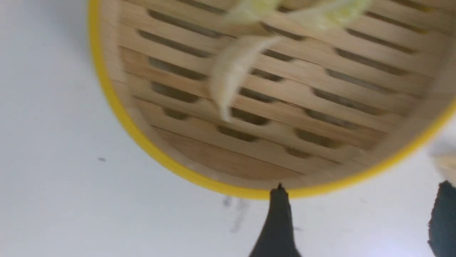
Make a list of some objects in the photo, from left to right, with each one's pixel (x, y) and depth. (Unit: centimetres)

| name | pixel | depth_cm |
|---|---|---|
| white dumpling | [232, 67] | 19.3 |
| round bamboo steamer basket | [320, 113] | 20.7 |

